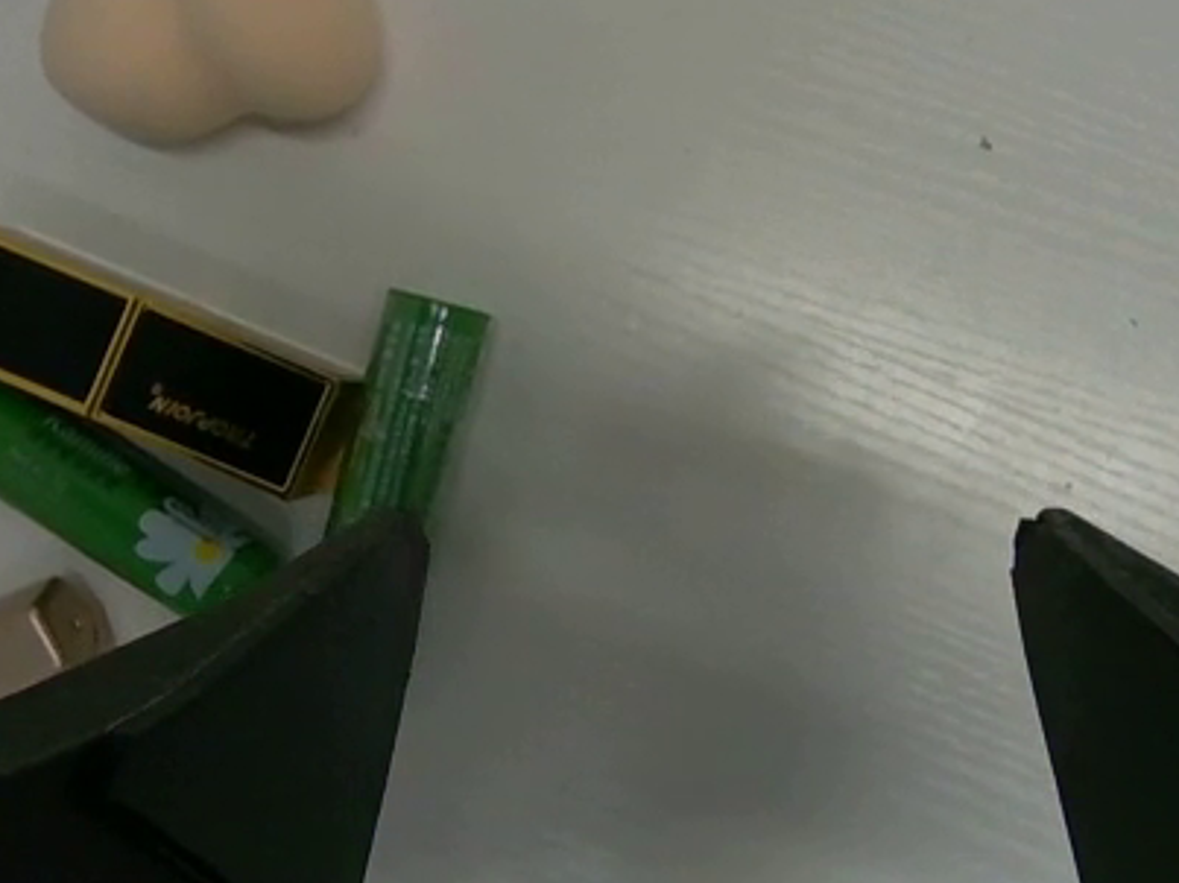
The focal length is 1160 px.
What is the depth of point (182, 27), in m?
0.183
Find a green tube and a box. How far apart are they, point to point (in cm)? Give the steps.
Green tube: at (77, 478), depth ≈ 19.5 cm
Box: at (10, 308), depth ≈ 19.2 cm
Gap across the image ≈ 3.0 cm
Depth gap = 19.5 - 19.2 = 0.3 cm
Straight-line distance = √(gap across the image² + depth gap²) = √(3.0² + 0.3²) = 3.0 cm
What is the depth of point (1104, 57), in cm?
21.6
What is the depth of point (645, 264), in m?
0.214
